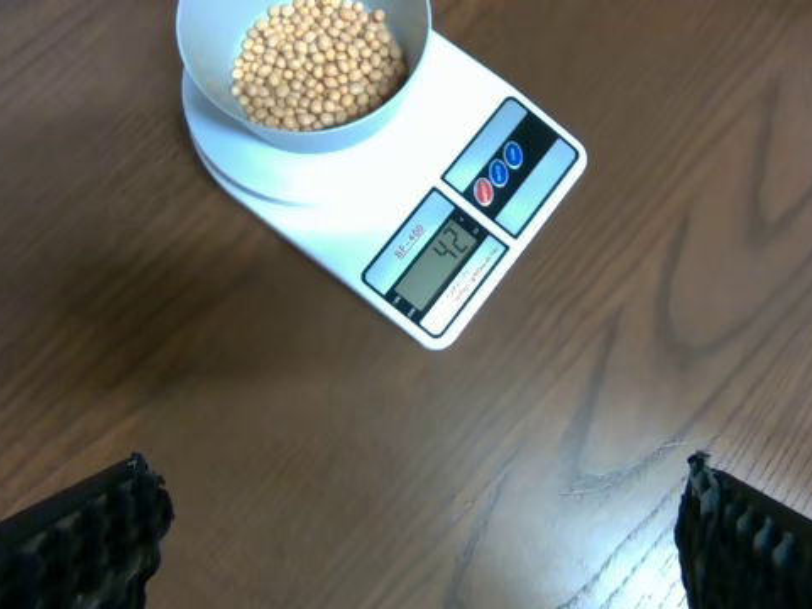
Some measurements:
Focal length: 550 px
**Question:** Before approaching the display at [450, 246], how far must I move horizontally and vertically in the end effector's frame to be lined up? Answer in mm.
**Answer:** Shift 13 millimeters right and 34 millimeters down.

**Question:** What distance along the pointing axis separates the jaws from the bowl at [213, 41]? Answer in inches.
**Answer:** The bowl at [213, 41] is 9.3 inches ahead.

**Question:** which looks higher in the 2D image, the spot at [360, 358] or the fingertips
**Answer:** In the 2D image, the spot at [360, 358] appears higher than the fingertips.

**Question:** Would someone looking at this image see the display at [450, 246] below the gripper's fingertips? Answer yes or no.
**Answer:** No.

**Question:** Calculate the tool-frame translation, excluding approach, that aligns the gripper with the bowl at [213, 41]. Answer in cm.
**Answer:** Go 10.8 centimeters left and 7.1 centimeters up.

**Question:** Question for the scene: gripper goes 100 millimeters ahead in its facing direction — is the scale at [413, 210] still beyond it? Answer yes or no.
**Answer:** Yes.

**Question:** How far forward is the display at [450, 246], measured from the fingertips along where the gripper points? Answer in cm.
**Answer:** That'd be 22.1 centimeters.

